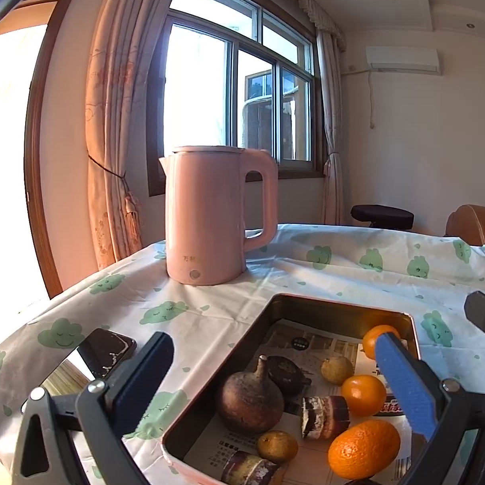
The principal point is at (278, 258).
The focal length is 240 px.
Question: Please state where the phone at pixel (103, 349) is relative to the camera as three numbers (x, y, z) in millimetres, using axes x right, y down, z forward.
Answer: (-186, 93, 209)

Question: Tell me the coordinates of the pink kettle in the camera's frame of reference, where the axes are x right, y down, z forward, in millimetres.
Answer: (-102, -33, 357)

